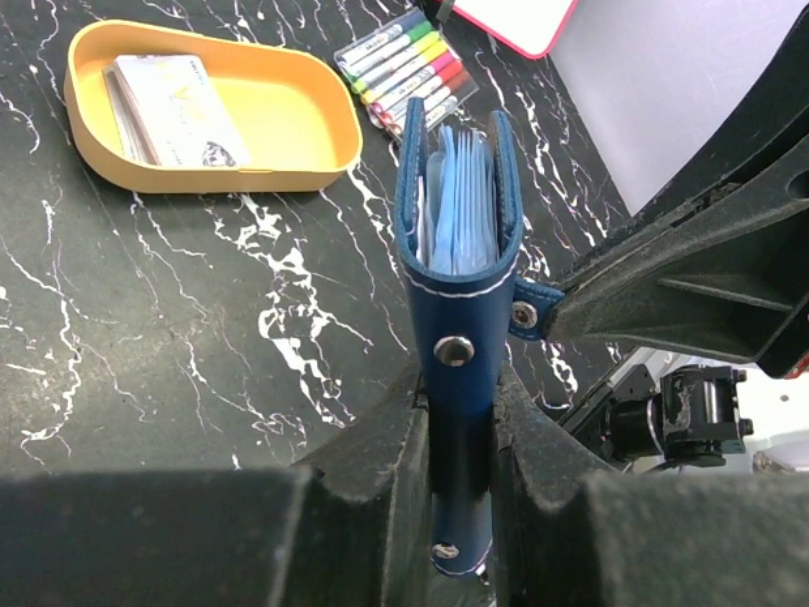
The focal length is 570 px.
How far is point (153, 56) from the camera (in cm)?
37.2
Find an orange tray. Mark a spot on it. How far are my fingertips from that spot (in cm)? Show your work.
Where the fingertips would meet: pixel (462, 366), depth ≈ 14.9 cm
Orange tray: pixel (283, 92), depth ≈ 45.0 cm
Ahead = object depth − fingertip depth = 45.0 − 14.9 = 30.1 cm
Right of the fingertips ≈ -14.8 cm
Down from the fingertips ≈ -18.4 cm
Distance = √(ahead² + right² + down²) = √(30.1² + (-14.8)² + (-18.4)²) = 38.3 cm
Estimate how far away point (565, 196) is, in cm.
68.4
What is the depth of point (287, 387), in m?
0.392
